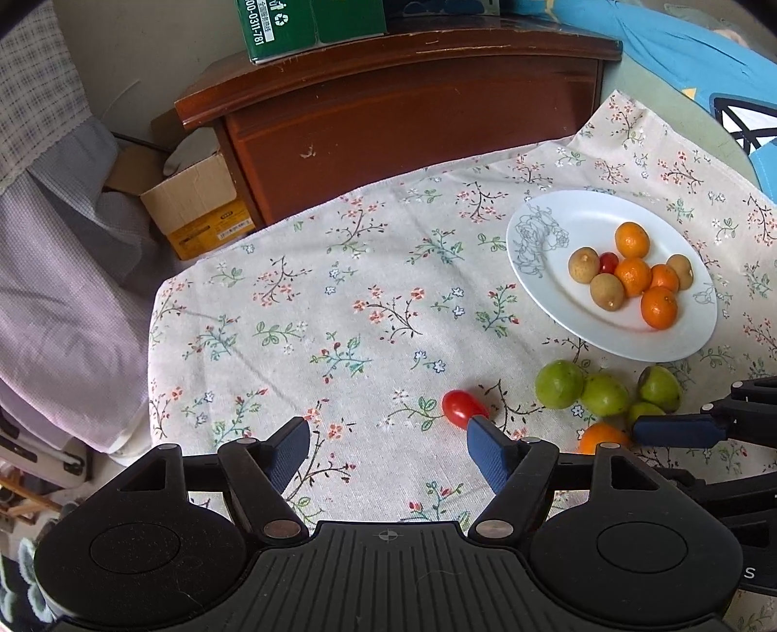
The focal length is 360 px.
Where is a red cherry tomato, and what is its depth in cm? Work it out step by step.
Pixel: (460, 404)
Edge pixels: (452, 423), (473, 397)
Size in pixels = √((473 − 452)² + (423 − 397)²) = 33 px
Real size ≈ 2.0 cm
Distance from the camera = focal length × real size ÷ size in pixels = 360 × 2.0 ÷ 33 = 21.8 cm
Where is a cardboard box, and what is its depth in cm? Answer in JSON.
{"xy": [198, 209], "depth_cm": 40.9}
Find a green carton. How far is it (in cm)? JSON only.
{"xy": [284, 36], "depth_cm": 20.5}
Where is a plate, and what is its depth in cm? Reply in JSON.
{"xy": [559, 222], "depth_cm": 30.1}
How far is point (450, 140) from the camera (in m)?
0.344
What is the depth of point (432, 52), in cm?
24.6
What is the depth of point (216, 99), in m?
0.221
